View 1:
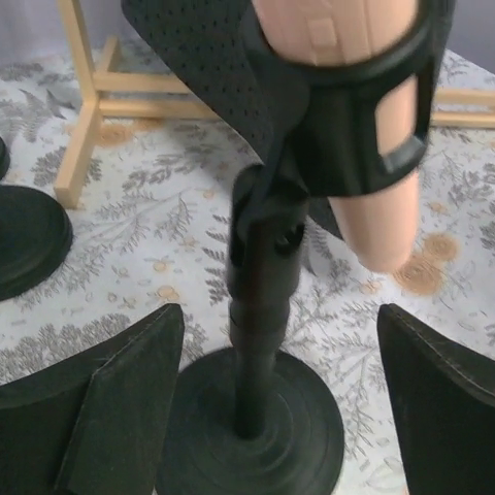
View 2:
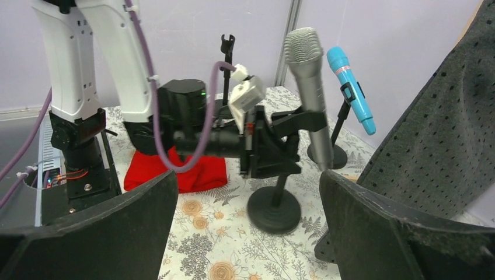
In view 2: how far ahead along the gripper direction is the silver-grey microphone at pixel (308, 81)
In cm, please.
18.8 centimeters
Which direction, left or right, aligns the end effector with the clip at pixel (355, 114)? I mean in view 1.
right
